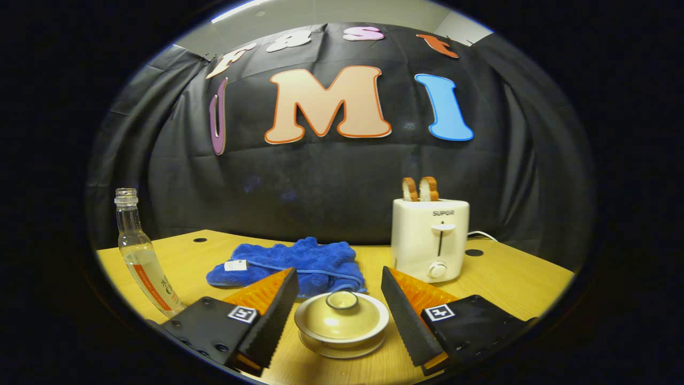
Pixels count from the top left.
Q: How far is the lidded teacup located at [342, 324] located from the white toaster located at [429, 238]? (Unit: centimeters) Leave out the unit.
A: 19.9
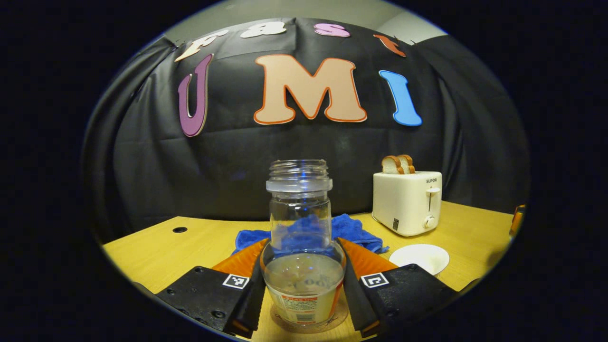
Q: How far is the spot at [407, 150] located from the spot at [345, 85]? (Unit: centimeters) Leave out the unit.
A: 34.3
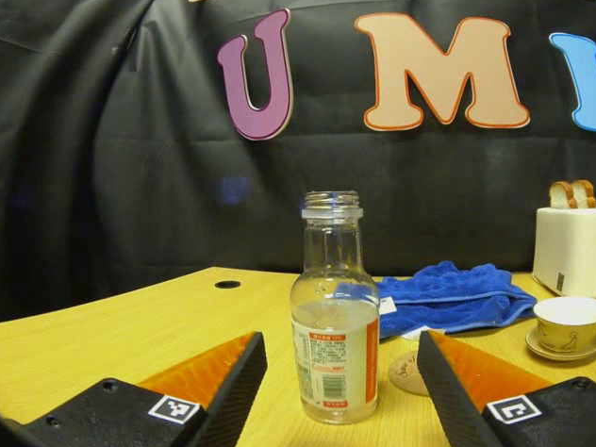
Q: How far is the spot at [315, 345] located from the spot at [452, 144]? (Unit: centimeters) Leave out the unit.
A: 50.8
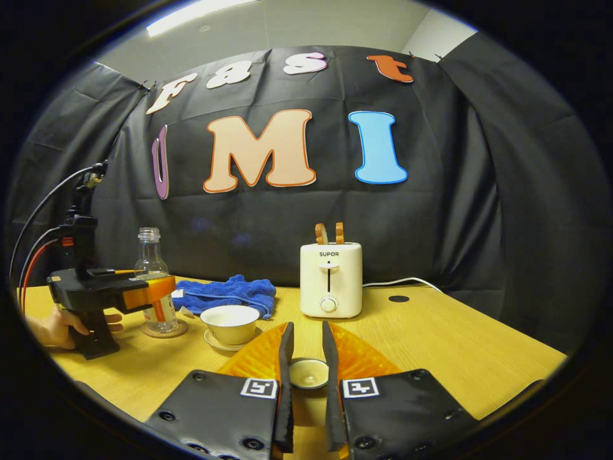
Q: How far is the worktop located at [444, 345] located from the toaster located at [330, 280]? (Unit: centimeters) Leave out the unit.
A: 25.3
